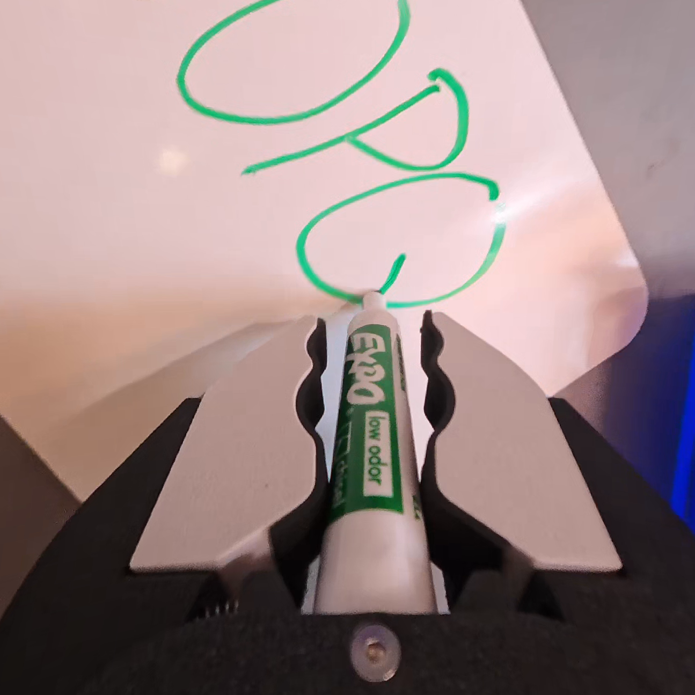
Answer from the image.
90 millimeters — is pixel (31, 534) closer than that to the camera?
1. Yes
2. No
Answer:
2.
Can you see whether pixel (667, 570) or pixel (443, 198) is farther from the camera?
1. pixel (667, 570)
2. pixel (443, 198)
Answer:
2.
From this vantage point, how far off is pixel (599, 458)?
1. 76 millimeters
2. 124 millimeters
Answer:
1.
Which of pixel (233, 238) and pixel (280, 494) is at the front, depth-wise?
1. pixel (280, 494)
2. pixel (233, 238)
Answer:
1.
